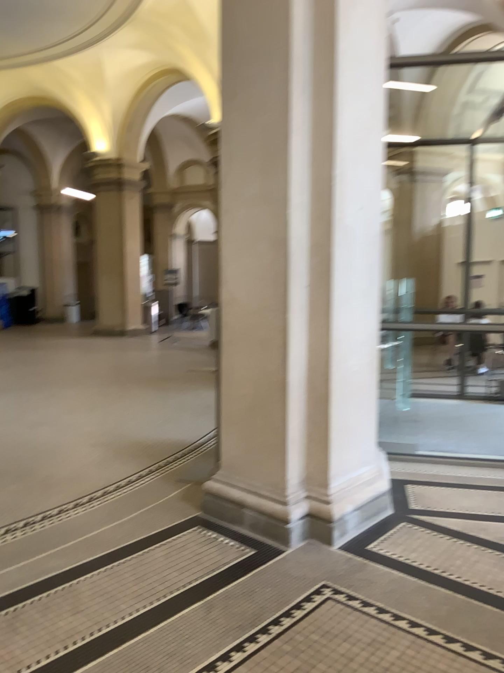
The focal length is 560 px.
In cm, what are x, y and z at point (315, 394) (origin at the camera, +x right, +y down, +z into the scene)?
(37, 36, 336)

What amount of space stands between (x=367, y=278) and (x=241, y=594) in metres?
1.87

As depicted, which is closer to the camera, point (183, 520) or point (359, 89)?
point (359, 89)

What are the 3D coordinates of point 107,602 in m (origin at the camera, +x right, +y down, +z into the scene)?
(-0.67, 1.23, 2.59)

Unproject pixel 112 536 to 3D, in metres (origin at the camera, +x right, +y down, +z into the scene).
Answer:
(-0.82, 1.18, 3.28)

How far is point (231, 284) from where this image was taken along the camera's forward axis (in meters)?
3.45

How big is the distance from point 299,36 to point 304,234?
3.53ft

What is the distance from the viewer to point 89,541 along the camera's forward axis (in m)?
3.20

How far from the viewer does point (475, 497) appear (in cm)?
387

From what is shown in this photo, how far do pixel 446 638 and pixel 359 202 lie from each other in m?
2.24

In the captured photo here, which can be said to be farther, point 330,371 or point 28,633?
point 330,371

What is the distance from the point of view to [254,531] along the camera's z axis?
10.8ft

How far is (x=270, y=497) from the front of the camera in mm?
3305

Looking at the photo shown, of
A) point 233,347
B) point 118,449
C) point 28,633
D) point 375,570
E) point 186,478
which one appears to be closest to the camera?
point 28,633

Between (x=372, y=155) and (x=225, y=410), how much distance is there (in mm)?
1780

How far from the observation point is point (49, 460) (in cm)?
453

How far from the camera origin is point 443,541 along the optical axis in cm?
321

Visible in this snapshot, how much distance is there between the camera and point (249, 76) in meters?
3.24

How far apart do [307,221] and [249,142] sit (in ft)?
1.88

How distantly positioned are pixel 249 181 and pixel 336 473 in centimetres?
181

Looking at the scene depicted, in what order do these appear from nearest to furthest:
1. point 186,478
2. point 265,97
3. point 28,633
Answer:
point 28,633
point 265,97
point 186,478

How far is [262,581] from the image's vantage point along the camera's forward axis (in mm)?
2793

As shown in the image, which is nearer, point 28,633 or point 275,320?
point 28,633
